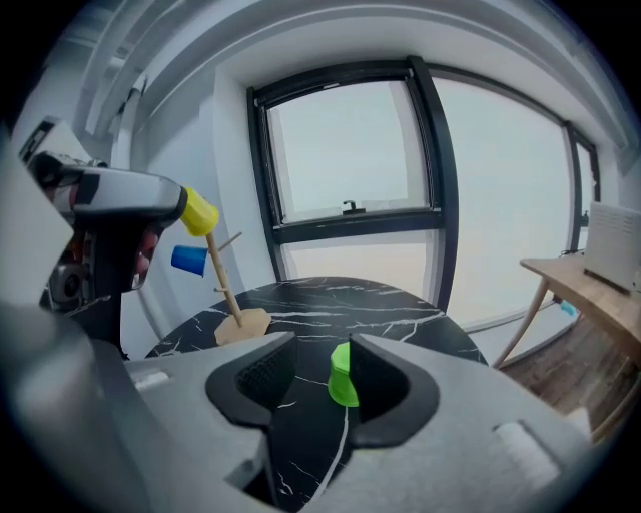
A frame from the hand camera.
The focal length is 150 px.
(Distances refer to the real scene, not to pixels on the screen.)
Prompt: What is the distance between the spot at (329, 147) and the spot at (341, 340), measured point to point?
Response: 33 in.

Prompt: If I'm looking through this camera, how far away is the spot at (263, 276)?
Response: 29 in.

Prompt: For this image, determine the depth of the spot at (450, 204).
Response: 22 in.

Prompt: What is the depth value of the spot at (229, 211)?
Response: 21 in.

